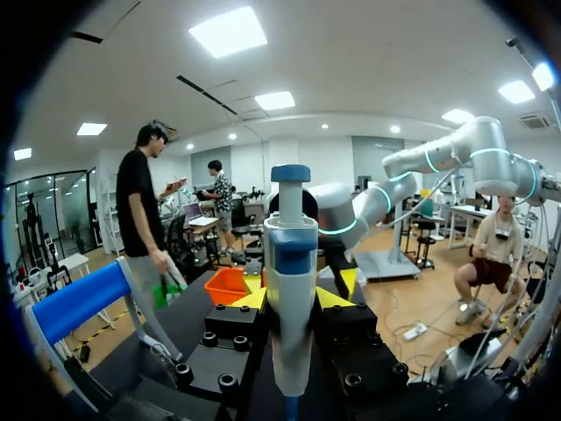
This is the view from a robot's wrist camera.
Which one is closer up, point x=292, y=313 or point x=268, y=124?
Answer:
point x=292, y=313
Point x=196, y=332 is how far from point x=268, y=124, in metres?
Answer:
around 4.14 metres
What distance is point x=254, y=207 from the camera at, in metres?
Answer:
around 4.02 metres
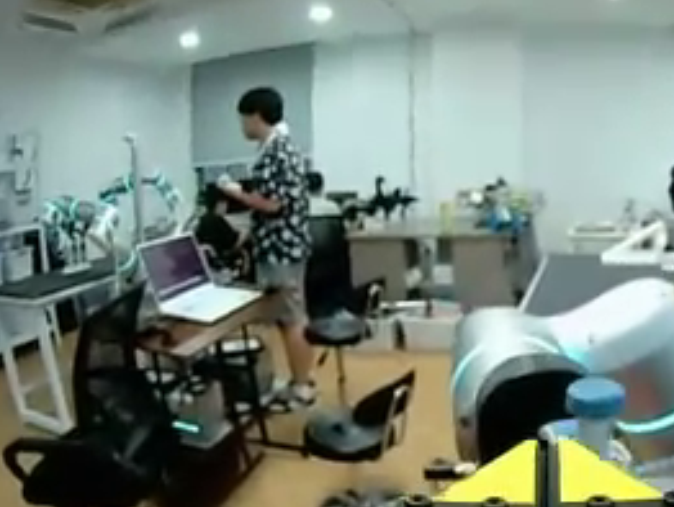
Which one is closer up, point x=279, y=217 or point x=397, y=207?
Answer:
point x=279, y=217
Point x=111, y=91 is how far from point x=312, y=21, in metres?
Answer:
around 2.24 metres
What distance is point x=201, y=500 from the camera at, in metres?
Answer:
around 2.02 metres
